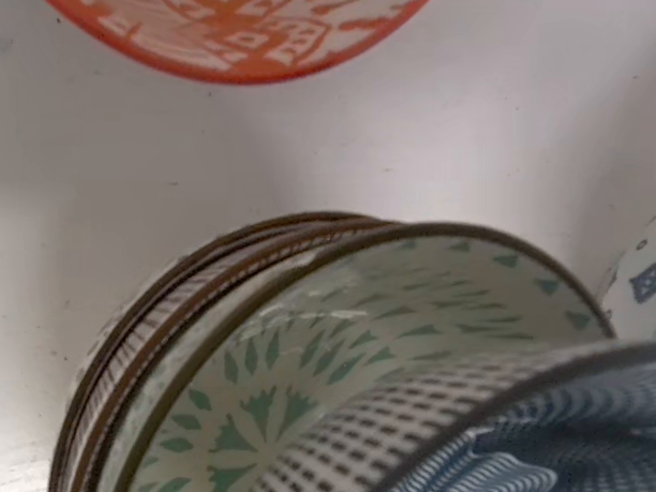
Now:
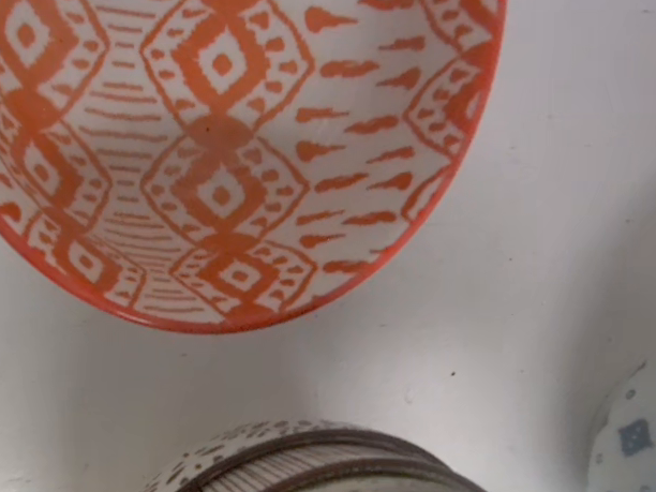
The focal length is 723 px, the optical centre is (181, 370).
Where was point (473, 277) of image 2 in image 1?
[478, 123]
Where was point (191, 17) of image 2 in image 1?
out of view
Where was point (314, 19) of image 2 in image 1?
out of view
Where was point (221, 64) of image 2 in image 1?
out of view
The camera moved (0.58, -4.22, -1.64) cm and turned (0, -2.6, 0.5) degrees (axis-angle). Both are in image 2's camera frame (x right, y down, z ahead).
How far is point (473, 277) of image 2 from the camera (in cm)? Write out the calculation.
Match in image 1: (478, 123)
Lens distortion: small, but non-square pixels can throw off triangulation
Depth by eye ≈ 22.7 cm
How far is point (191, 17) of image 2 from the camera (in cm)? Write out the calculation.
Match in image 1: out of view, so can't triangulate
Depth by eye ≈ 17.6 cm
